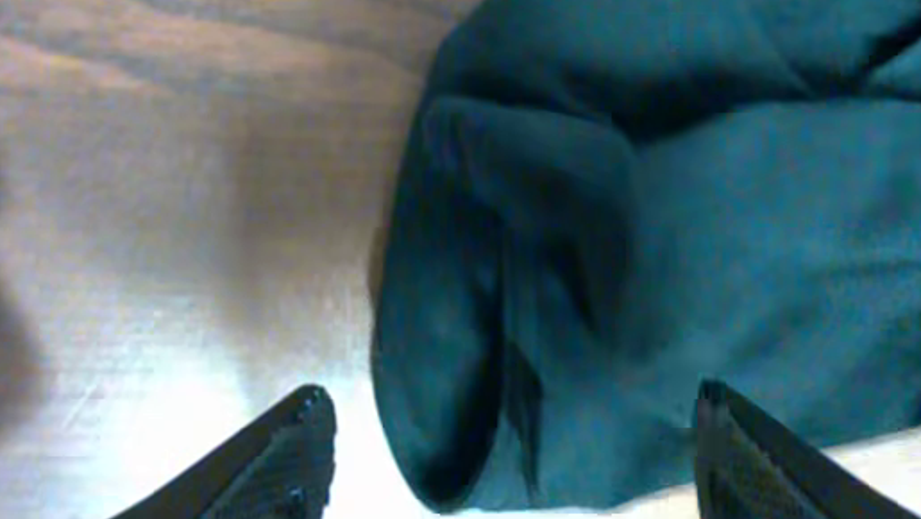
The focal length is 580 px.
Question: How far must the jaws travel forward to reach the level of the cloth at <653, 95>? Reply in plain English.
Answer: The cloth at <653, 95> is 105 millimetres ahead.

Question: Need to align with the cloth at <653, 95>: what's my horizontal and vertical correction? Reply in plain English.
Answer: Just 47 millimetres right and 24 millimetres up.

